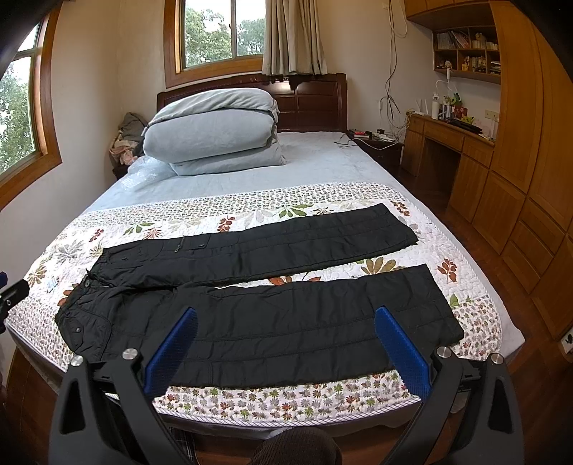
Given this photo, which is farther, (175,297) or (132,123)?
(132,123)

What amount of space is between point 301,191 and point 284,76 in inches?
62.00

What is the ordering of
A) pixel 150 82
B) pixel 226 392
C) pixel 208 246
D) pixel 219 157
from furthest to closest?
pixel 150 82 → pixel 219 157 → pixel 208 246 → pixel 226 392

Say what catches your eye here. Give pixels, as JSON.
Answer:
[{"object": "desk", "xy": [477, 150]}]

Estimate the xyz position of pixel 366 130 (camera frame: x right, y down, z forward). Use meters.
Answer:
(0.855, -1.191, 1.995)

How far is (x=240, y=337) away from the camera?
37.1cm

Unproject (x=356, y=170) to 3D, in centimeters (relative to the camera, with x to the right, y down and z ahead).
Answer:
(36.7, -38.1, 105.6)

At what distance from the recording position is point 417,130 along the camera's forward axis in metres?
1.798

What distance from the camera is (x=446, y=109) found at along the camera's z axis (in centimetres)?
165.0

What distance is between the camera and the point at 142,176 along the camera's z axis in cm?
109.4

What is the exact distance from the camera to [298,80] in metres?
1.659

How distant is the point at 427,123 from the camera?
1.610 metres

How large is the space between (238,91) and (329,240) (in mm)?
1009

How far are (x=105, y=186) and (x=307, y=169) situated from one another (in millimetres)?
2017

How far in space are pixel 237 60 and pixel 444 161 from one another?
2.311 m

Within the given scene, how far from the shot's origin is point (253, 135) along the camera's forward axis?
1026 mm

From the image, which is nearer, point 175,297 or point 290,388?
point 290,388

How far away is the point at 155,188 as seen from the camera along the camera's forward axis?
1.046 m
